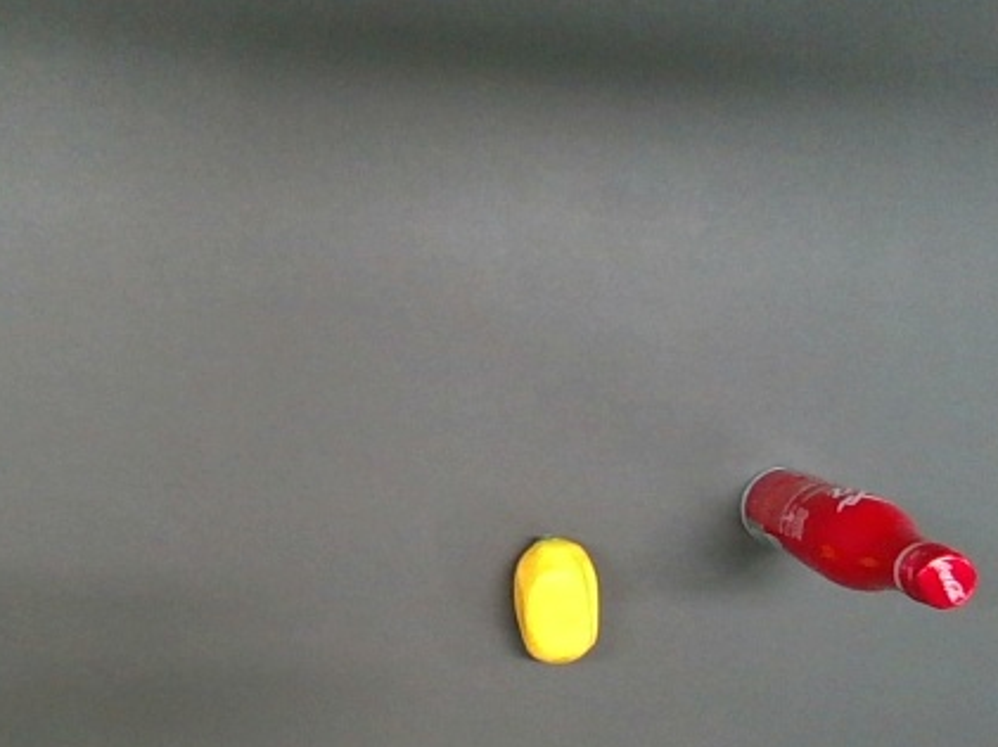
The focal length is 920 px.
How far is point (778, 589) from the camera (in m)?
0.596
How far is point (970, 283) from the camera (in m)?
0.566
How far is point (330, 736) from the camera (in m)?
0.615
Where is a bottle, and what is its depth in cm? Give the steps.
Position in the image: (852, 537)
Endpoints: (845, 583), (874, 495)
Span in pixels = √((874 - 845)² + (583 - 495)²) = 93 px
True span ≈ 4.9 cm
Distance = focal length · true span / span in pixels = 920 · 4.9 / 93 = 48.5 cm
